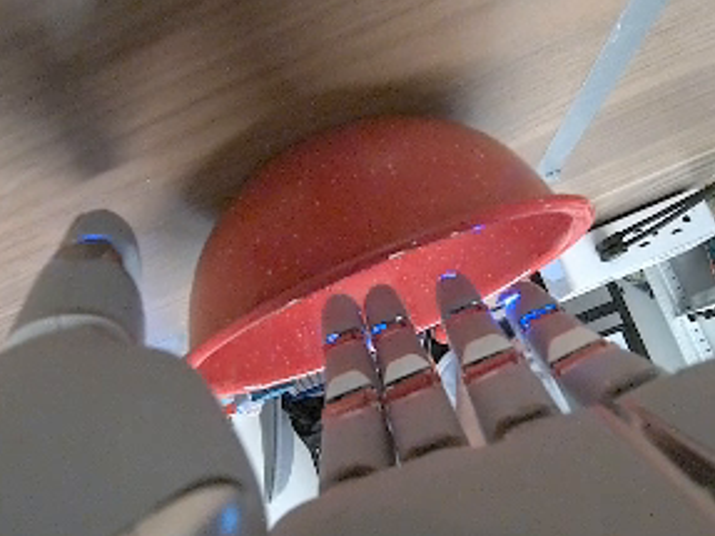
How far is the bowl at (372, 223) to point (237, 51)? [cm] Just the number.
5.1
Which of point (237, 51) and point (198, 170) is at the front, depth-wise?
point (237, 51)
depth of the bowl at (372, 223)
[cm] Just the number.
14.3
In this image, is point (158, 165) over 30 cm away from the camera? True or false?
false
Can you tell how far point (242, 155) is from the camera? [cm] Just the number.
17.9
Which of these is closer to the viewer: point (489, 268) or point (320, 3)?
point (320, 3)
